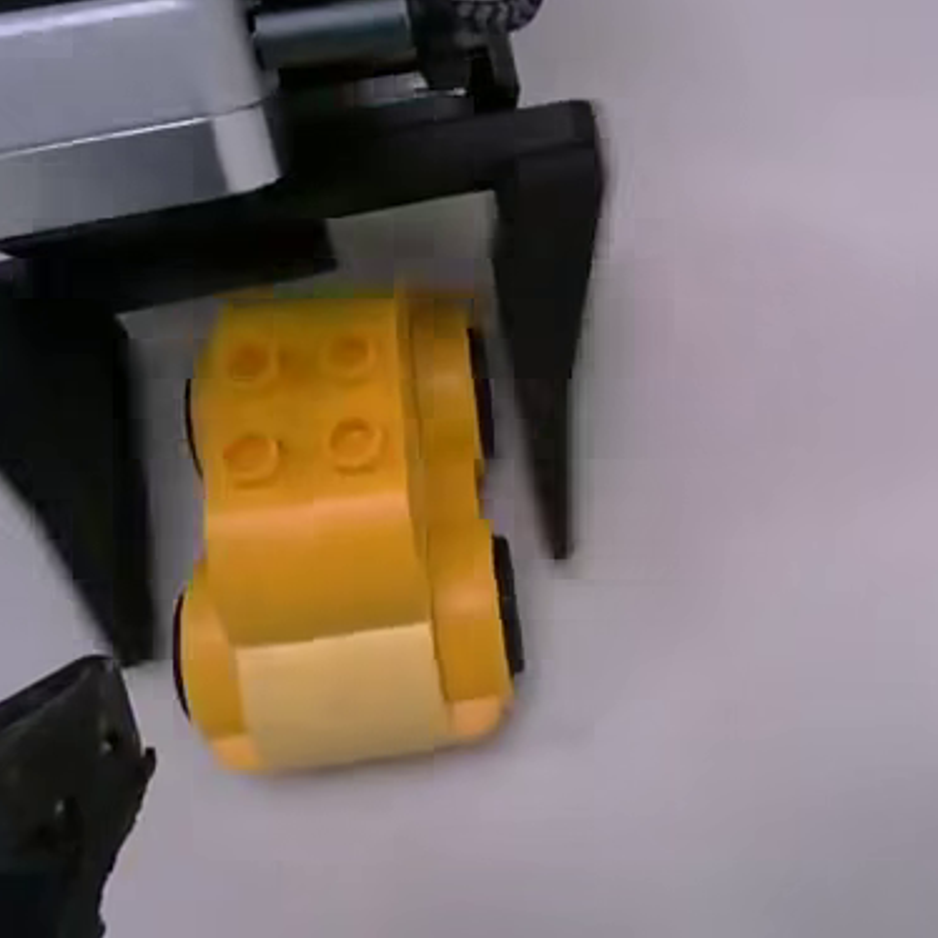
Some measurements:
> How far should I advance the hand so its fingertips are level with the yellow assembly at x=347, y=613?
5.4 centimetres in the pointing direction.
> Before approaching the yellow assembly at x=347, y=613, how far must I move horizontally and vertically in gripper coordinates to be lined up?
Shift 4.1 centimetres left and 3.5 centimetres down.
